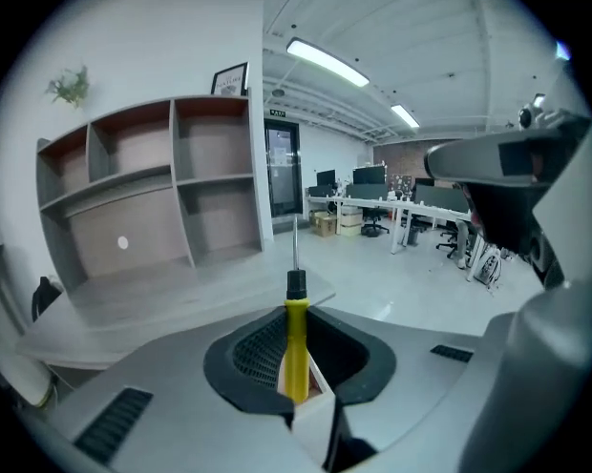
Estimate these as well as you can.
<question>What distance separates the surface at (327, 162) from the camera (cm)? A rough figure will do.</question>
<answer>about 390 cm</answer>
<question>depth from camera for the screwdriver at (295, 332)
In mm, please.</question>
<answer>about 97 mm</answer>
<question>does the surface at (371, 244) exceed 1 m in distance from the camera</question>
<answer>yes</answer>
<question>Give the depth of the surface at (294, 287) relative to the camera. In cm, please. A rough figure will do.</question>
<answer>about 11 cm</answer>
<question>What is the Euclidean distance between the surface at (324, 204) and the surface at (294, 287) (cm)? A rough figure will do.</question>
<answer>about 413 cm</answer>
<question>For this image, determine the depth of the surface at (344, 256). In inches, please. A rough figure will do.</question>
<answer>about 84 in</answer>
